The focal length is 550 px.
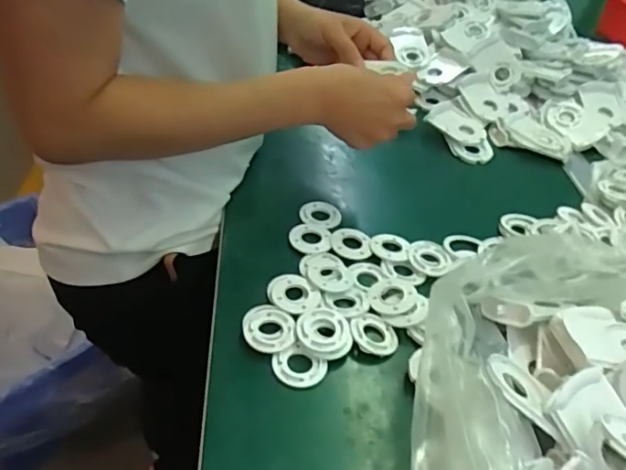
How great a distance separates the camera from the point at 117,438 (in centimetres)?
111.0

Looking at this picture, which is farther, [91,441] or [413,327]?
[91,441]

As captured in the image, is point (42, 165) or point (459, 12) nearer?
point (42, 165)

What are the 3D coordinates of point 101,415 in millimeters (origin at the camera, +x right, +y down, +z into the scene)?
(-438, 375, 1127)

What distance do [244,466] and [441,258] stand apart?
0.290 meters

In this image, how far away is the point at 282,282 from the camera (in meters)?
0.506

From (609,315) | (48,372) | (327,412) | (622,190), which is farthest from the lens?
(48,372)

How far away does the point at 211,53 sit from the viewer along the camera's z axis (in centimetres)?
52.4

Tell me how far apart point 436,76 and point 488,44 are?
9.8 centimetres

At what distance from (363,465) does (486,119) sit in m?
0.565

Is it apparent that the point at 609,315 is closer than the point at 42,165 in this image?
Yes

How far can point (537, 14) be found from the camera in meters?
0.909

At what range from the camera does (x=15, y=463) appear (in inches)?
42.86

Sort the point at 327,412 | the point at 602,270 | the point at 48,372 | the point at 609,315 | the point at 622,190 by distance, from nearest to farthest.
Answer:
the point at 327,412 < the point at 609,315 < the point at 602,270 < the point at 622,190 < the point at 48,372

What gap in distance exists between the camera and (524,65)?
2.799 feet

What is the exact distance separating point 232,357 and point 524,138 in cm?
53.8

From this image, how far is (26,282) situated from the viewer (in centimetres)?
121.1

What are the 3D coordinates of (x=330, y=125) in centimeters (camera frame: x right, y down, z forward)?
(1.7, -10.6, 52.9)

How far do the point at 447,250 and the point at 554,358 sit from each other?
0.159 metres

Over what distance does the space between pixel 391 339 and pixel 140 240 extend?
26.2cm

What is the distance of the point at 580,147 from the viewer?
764 mm

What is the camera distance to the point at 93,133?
440 mm

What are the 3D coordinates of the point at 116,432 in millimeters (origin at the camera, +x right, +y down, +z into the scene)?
(-403, 406, 1113)
